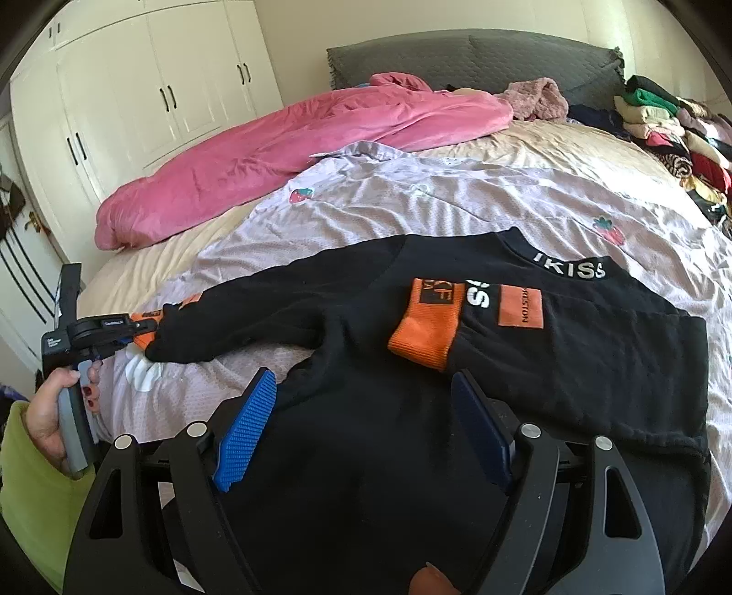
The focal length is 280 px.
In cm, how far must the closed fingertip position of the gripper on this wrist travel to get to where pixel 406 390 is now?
8.3

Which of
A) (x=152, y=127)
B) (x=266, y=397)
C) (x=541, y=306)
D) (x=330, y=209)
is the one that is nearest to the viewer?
(x=266, y=397)

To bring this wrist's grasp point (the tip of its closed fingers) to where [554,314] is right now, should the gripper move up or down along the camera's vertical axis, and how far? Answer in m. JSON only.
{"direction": "up", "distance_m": 0.025}

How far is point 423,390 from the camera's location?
0.197 m

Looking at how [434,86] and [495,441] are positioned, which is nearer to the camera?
[495,441]

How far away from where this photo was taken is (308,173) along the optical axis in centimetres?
61.3

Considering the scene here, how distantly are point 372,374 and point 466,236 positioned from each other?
0.196 metres

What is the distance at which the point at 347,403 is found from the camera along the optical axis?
196 millimetres

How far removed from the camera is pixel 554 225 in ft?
1.029

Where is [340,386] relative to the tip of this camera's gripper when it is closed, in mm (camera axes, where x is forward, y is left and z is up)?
(80, 19, -29)

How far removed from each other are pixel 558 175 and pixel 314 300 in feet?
1.674

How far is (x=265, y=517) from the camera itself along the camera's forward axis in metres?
0.139

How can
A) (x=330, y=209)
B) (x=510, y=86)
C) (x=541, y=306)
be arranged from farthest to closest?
1. (x=510, y=86)
2. (x=330, y=209)
3. (x=541, y=306)

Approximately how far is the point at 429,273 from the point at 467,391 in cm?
19.3

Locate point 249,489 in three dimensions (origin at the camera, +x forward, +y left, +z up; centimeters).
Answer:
(15.2, 8.0, -13.1)

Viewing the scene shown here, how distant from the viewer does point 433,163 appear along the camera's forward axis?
0.545m

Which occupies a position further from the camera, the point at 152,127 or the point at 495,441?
the point at 152,127

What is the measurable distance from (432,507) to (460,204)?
0.370 meters

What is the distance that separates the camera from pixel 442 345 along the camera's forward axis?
0.675ft

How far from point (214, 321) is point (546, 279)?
37.0cm

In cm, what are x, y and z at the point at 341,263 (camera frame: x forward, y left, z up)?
(31.4, 2.5, 4.2)

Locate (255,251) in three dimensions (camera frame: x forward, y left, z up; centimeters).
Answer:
(40.5, 16.6, 7.5)

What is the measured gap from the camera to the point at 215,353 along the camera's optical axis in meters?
0.263

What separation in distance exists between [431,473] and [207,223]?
749 millimetres

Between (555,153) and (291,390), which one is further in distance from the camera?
(555,153)

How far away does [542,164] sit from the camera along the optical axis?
0.537 metres

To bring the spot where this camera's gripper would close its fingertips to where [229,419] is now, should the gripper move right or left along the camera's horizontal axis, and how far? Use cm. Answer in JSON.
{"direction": "left", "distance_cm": 4.4}
